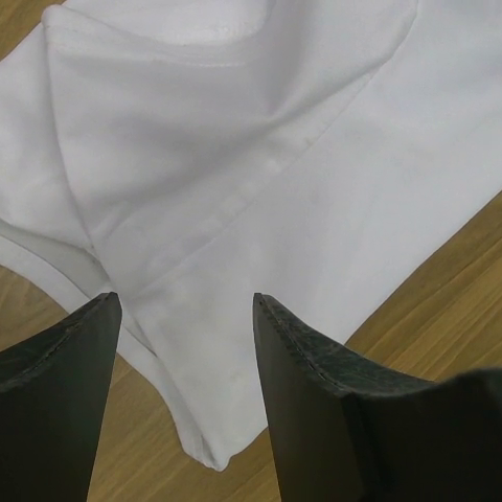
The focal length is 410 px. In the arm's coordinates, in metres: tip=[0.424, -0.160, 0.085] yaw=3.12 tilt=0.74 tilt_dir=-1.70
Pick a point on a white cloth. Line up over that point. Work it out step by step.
White cloth: pixel (183, 156)
Where the gripper would land: (178, 268)
Gap right in the picture ≈ 0.003 m
Gap up in the picture ≈ 0.056 m
Picture right, in the arm's axes = (cos(yaw), sin(yaw)) = (cos(3.12), sin(3.12)) = (-1.000, 0.022)
Picture up, in the arm's axes = (-sin(yaw), cos(yaw)) = (-0.022, -1.000)
Move = gap right × picture right + gap up × picture up = 0.003 × (-1.000, 0.022) + 0.056 × (-0.022, -1.000) = (-0.004, -0.056) m
Goal = tip + move = (0.424, -0.160) + (-0.004, -0.056) = (0.420, -0.216) m
Distance to move = √((-0.004)² + (-0.056)²) = 0.056 m
Lined up before moving (within 0.02 m)? 0.056 ≥ 0.02, so no
